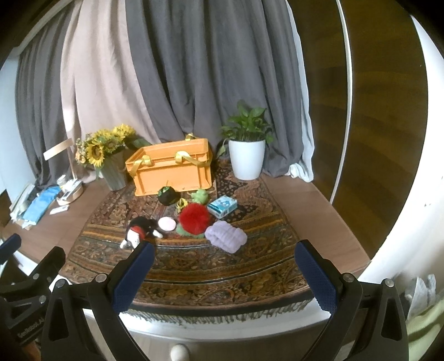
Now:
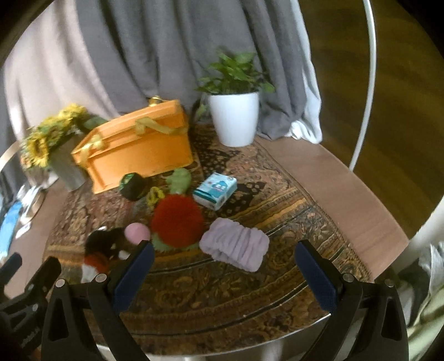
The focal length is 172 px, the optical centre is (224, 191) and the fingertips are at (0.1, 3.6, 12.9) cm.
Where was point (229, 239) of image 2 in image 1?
[221, 230]
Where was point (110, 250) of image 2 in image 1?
[148, 228]
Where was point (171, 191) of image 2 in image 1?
[193, 201]
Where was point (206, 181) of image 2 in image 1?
[217, 200]
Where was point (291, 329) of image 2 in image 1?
[249, 293]
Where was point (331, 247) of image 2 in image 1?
[290, 250]
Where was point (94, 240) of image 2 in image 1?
[136, 221]
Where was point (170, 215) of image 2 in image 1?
[190, 215]
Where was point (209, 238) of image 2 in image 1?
[210, 230]
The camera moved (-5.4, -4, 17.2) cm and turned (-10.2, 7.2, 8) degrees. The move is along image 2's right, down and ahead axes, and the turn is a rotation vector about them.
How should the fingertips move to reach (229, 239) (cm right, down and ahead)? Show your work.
Same point in image 1: (221, 230)
Lens distortion: small
With the camera's turn undone = (221, 230) rotated by (10.2, -7.2, -8) degrees = (203, 201)
Shift in y = 201 - 239 = -38 px
Pixels from centre = 201 - 191 = 10 px
Depth = (focal length * move down - pixels from centre * move ahead) / shift = (172 * (-4) - 10 * 17.2) / (-38) = (-688 - 172) / (-38) = -860 / (-38) = 22.6 cm
Right of the camera ~ 0.6 cm
Down from the camera ~ 6.5 cm
From the fingertips = (right, down, depth) - fingertips = (0.6, 6.5, 22.6) - (0.1, 3.6, 12.9) = (0.5, 2.9, 9.7) cm
Would closing now pinch that exact spot? no
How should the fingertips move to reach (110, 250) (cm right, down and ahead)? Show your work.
Same point in image 1: (148, 228)
Lens distortion: too large to triangulate
Depth by eye ~ 21.8 cm
Right of the camera ~ -18.3 cm
Down from the camera ~ 9.5 cm
From the fingertips = (right, down, depth) - fingertips = (-18.3, 9.5, 21.8) - (0.1, 3.6, 12.9) = (-18.4, 5.9, 8.9) cm
Would closing now pinch that exact spot? no
